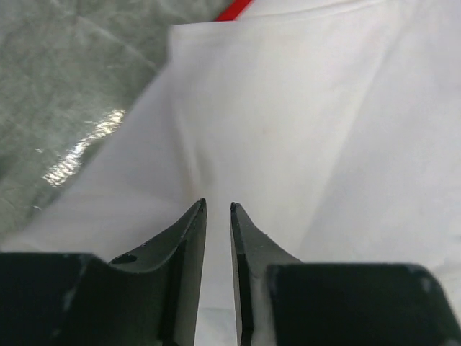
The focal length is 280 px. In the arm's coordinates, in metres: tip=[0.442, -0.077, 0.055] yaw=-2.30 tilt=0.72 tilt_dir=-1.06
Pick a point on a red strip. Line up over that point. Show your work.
Red strip: at (231, 16)
Spot straight below the gripper: (203, 187)
Error right in the image ≈ 0.016 m
Error up in the image ≈ 0.105 m
Image right, in the arm's axes = (cos(yaw), sin(yaw)) = (cos(-2.30), sin(-2.30)) = (-0.666, -0.746)
Image up, in the arm's axes = (-sin(yaw), cos(yaw)) = (0.746, -0.666)
Move = error right * image right + error up * image up = 0.016 * (-0.666, -0.746) + 0.105 * (0.746, -0.666) = (0.068, -0.082) m
New position = tip + move = (0.442, -0.077) + (0.068, -0.082) = (0.510, -0.159) m
Length of the move = sqrt(0.068^2 + (-0.082)^2) = 0.107 m
Lined up to begin with (within 0.02 m)? 0.107 >= 0.02, so no
